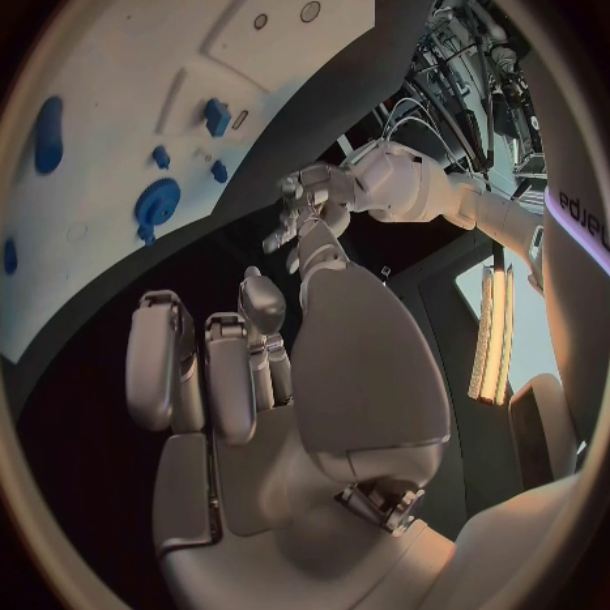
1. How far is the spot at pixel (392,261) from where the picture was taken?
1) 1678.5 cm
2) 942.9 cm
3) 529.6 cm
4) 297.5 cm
4
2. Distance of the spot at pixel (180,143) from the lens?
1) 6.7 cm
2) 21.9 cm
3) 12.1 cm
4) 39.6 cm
3
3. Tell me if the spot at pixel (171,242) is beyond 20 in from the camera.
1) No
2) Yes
1
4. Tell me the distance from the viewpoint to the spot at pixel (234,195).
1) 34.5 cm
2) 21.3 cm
1
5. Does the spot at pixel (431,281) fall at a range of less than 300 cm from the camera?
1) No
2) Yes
2
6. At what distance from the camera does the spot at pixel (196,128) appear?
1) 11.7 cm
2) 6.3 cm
1
